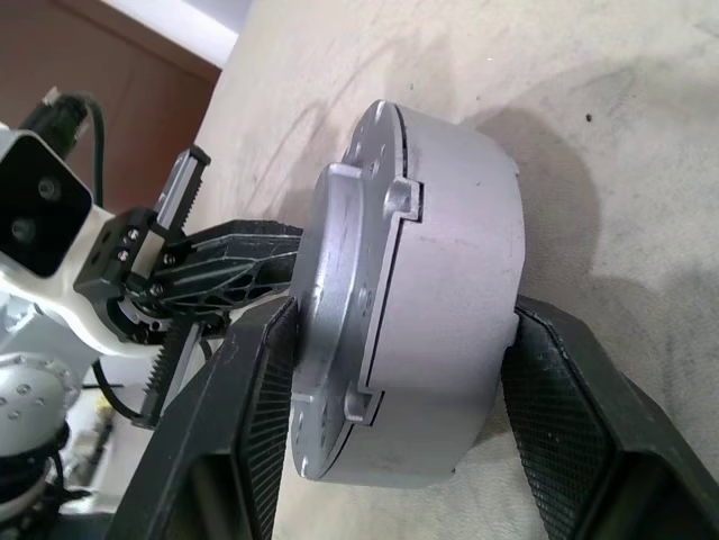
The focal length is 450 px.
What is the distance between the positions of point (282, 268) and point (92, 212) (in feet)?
0.300

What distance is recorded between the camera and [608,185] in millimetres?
99

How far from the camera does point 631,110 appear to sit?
99mm

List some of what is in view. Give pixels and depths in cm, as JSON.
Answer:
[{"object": "motor housing", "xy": [451, 326], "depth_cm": 8.0}]

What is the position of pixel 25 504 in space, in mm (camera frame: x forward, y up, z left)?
(284, -151, 211)

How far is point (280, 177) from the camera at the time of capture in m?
0.297

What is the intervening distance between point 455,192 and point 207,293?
10.3cm

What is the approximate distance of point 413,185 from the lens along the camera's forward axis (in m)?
0.080

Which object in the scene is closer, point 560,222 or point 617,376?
point 617,376

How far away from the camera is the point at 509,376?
0.086 metres

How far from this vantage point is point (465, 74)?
0.524 ft

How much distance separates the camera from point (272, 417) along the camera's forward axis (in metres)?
0.071

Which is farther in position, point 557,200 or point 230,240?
point 230,240

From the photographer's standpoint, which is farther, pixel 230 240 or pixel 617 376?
pixel 230 240

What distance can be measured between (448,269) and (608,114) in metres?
0.063

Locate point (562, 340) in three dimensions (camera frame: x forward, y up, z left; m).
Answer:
(0.073, -0.012, -0.034)

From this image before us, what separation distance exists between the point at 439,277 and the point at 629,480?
39mm

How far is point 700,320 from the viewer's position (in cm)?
7.8
